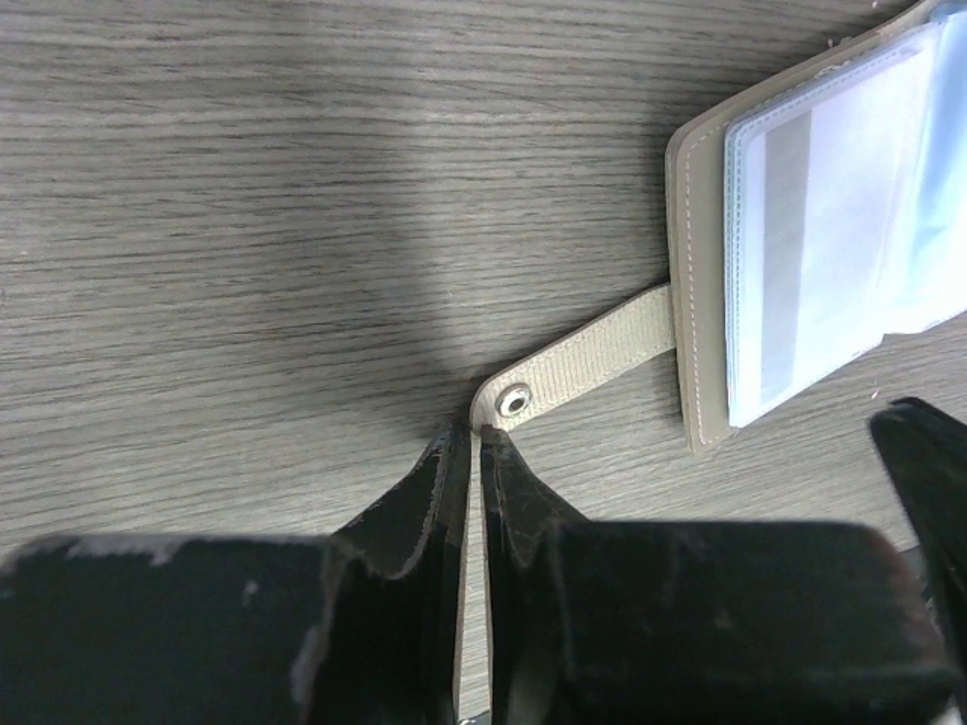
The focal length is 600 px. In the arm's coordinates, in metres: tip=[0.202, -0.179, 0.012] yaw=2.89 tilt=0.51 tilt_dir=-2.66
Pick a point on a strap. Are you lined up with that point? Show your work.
Strap: at (632, 333)
Going straight down, the gripper lands at: (466, 430)
Gap right in the picture: about 0.045 m
Gap up in the picture: about 0.020 m
Picture right, in the arm's axes = (cos(yaw), sin(yaw)) = (cos(2.89), sin(2.89)) = (-0.969, 0.249)
Picture up, in the arm's axes = (-sin(yaw), cos(yaw)) = (-0.249, -0.969)
Move = gap right * picture right + gap up * picture up = 0.045 * (-0.969, 0.249) + 0.020 * (-0.249, -0.969) = (-0.049, -0.008) m
Target = tip + move = (0.202, -0.179) + (-0.049, -0.008) = (0.153, -0.187) m
Distance to move = sqrt((-0.049)^2 + (-0.008)^2) = 0.050 m
Lined up (within 0.02 m)? 0.050 >= 0.02, so no
